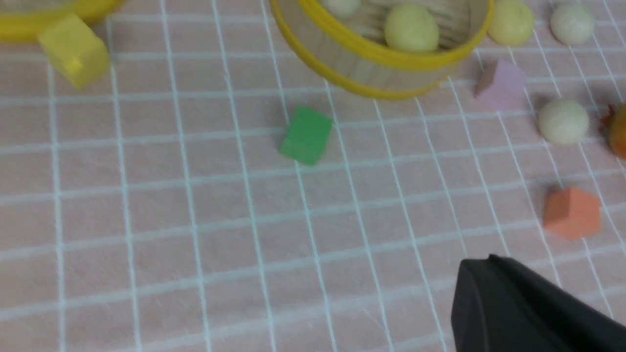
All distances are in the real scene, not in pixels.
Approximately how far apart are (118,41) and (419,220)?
329 mm

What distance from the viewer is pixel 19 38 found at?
0.362 m

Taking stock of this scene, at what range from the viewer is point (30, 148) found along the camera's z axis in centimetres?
35.1

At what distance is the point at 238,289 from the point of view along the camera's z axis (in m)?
0.358

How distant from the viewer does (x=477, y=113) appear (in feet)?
1.711

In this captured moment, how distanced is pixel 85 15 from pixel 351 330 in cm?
34.9

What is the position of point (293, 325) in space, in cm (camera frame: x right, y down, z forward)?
(-1.7, 11.7, 36.0)

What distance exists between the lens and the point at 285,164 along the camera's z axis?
0.413m

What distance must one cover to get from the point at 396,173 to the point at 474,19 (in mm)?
184

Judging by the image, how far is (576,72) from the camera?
608 mm

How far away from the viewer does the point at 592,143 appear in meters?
0.561

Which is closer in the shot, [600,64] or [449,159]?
[449,159]

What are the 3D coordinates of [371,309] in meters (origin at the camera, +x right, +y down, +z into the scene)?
(0.049, 0.111, 0.385)

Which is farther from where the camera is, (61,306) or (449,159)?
(449,159)

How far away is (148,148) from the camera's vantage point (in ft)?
1.246

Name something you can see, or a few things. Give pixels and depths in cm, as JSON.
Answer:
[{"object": "green cube", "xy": [306, 135], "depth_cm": 39.2}]

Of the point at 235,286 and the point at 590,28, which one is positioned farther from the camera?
the point at 590,28

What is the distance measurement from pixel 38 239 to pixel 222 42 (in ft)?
0.784
